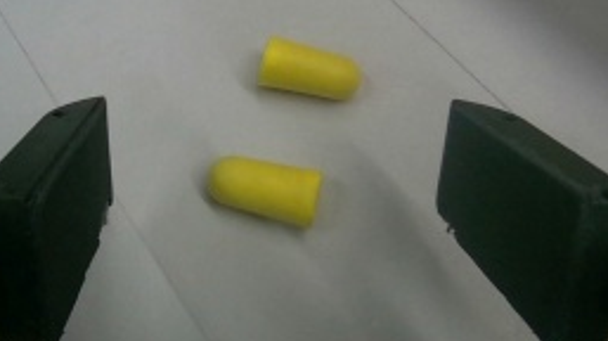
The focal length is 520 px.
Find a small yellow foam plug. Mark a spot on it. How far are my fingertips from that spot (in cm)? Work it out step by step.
Where the fingertips would meet: pixel (269, 138), depth ≈ 11.2 cm
Small yellow foam plug: pixel (266, 188), depth ≈ 11.1 cm
Forward = object depth − fingertip depth = 11.1 − 11.2 = -0.1 cm
Right of the fingertips ≈ -0.1 cm
Down from the fingertips ≈ 1.1 cm
Distance = √(forward² + right² + down²) = √((-0.1)² + (-0.1)² + 1.1²) = 1.1 cm
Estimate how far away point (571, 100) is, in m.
0.13
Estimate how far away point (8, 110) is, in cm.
13.1
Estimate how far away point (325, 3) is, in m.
0.15
